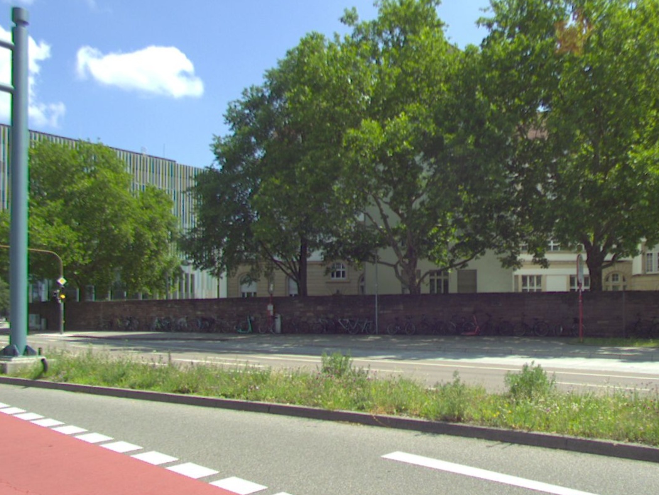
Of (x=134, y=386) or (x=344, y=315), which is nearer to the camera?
(x=134, y=386)

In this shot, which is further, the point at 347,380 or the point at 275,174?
the point at 275,174

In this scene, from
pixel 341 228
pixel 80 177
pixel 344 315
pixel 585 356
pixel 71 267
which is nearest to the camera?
pixel 585 356

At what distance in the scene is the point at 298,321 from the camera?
3831cm

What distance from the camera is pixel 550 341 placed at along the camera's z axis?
26605 mm

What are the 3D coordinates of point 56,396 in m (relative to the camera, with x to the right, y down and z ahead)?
(-4.39, 2.36, 10.54)

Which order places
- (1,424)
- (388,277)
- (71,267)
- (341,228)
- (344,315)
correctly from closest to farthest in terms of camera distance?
(1,424), (341,228), (344,315), (388,277), (71,267)

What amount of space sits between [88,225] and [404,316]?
30.1 metres

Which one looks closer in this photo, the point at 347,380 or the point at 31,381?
the point at 347,380

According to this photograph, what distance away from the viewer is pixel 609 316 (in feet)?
93.8

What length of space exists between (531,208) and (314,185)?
11.1m

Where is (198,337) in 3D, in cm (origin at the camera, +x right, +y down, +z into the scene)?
(-815, 554, 4021)

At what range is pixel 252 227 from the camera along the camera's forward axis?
3138 centimetres

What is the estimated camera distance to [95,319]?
170ft

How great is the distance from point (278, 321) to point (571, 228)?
19436mm

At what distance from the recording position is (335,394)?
313 inches

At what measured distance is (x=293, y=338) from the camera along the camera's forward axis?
3464 cm

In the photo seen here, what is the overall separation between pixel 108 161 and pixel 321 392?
52.7 m

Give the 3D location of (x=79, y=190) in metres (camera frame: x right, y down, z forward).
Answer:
(-19.52, -4.26, 52.31)

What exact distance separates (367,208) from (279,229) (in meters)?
10.9

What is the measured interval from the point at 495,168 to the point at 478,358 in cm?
800

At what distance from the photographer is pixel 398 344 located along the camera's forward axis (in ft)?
90.1

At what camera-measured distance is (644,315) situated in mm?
27806
